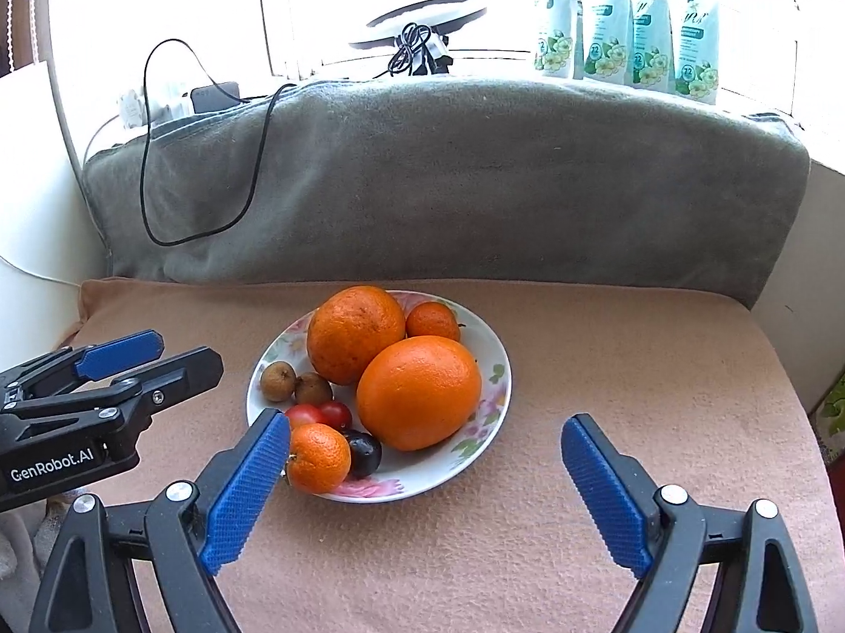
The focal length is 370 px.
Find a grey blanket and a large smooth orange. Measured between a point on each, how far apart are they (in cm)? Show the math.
Grey blanket: pixel (422, 175), depth ≈ 26.7 cm
Large smooth orange: pixel (419, 389), depth ≈ 19.5 cm
Gap in the image plane ≈ 14.4 cm
Depth gap = 26.7 − 19.5 = 7.2 cm
Total distance = √(gap in the image plane² + depth gap²) = √(14.4² + 7.2²) = 16.1 cm
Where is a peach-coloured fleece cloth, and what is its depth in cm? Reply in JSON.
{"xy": [473, 597], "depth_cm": 15.2}
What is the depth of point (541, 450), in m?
0.219
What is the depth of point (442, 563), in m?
0.170
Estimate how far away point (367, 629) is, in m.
0.140
